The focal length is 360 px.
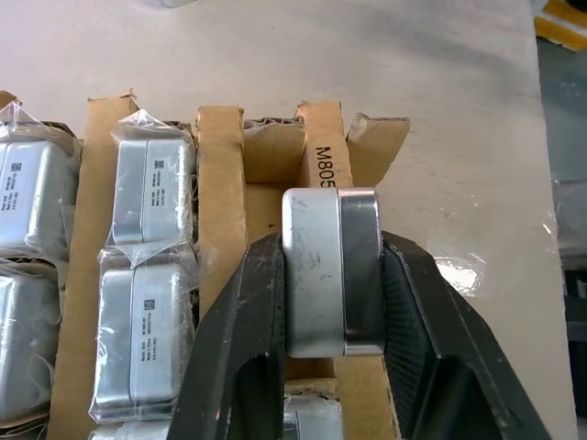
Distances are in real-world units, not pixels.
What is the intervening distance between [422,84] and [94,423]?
217mm

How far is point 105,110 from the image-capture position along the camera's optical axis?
13.8 centimetres

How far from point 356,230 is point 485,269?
0.391 ft

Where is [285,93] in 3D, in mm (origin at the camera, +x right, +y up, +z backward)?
(-4, 70, -193)

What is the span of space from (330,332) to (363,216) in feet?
0.087

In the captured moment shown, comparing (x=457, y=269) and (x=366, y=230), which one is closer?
(x=366, y=230)

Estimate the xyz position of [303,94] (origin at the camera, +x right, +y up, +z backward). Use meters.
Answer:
(0.005, 0.070, -0.194)

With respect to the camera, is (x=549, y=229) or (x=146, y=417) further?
(x=549, y=229)

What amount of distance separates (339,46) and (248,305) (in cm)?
19.2

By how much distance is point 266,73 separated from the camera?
196mm

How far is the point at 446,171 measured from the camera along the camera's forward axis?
0.616 feet

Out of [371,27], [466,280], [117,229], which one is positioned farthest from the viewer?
[371,27]

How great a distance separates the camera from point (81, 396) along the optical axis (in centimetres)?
10.3

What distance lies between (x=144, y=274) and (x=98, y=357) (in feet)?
0.084

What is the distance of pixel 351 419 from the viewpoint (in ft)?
0.354

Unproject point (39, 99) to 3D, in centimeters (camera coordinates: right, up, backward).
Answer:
(-12.3, 6.0, -17.2)

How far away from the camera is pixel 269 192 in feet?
0.519

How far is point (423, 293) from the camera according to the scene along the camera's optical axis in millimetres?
67

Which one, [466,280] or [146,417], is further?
[466,280]

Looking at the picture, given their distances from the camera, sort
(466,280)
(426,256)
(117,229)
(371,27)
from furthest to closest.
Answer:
(371,27) → (466,280) → (117,229) → (426,256)

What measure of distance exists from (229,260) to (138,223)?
3.1 cm

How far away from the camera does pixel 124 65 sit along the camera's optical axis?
0.612ft

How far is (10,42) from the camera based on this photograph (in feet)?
0.595
